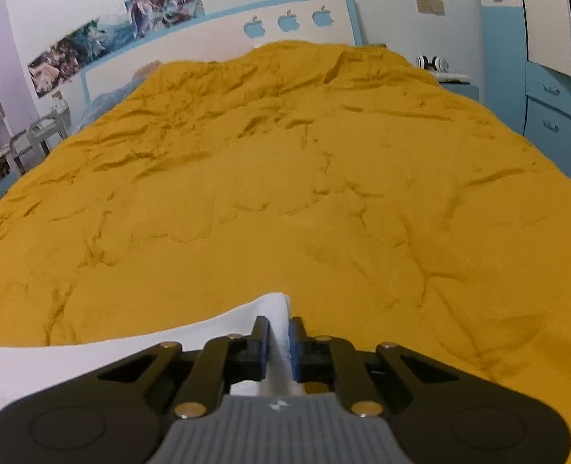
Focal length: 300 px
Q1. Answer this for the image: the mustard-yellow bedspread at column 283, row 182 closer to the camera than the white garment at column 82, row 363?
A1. no

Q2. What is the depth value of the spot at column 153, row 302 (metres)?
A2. 0.217

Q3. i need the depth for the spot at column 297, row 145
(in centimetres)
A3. 43.3

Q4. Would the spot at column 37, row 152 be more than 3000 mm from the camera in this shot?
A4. no

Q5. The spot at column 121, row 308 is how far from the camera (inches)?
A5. 8.6

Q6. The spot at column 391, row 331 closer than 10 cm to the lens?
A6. no

